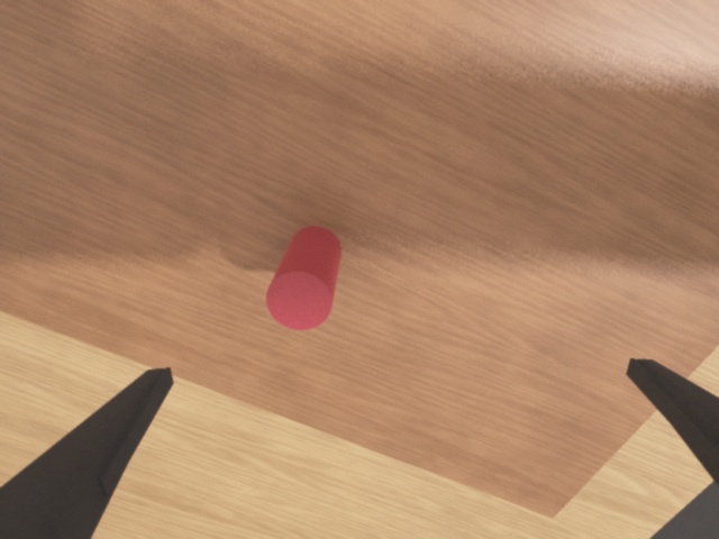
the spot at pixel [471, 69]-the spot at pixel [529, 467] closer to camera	spot at pixel [471, 69]
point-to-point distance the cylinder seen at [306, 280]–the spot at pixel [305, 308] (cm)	1
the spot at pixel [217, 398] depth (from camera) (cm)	26
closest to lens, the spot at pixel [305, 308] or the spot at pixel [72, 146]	spot at pixel [305, 308]
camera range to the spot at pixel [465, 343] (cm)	23
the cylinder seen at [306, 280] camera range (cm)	16
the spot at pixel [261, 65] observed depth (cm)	18
